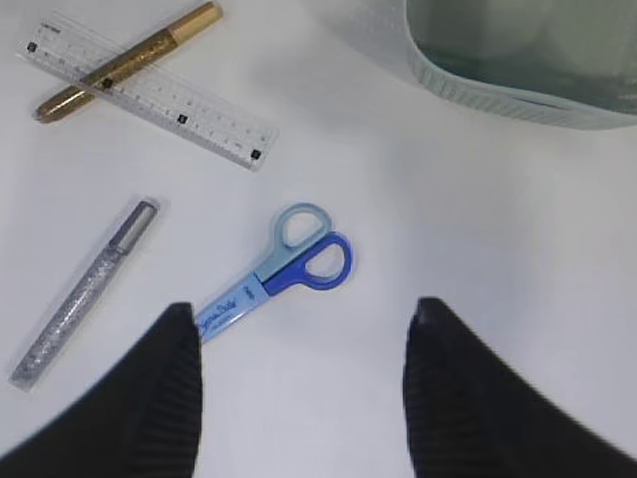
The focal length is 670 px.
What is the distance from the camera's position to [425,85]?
1.269 ft

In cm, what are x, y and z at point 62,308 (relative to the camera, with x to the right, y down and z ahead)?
(-15.1, 4.1, 40.2)

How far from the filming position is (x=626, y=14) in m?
0.396

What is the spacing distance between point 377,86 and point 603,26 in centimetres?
13.8

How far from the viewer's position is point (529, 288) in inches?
15.66

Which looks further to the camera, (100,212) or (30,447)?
(100,212)

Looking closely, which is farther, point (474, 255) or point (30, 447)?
point (474, 255)

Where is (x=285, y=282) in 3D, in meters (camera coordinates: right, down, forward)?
(-0.019, 0.026, 0.399)

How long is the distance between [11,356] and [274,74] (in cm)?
23.4

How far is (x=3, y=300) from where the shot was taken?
0.415 m

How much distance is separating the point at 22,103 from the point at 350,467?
0.298 m

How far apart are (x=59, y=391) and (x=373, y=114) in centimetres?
25.1

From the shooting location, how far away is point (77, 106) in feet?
1.343

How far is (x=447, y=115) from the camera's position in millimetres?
404

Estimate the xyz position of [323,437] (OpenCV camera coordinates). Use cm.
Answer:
(0.3, 11.4, 40.2)

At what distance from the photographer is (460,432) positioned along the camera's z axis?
0.301 feet

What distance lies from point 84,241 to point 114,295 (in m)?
0.038

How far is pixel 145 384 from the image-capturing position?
0.291 feet

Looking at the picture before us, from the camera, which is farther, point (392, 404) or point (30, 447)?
point (392, 404)

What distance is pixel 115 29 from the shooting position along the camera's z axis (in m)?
0.417

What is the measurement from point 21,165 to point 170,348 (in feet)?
1.195
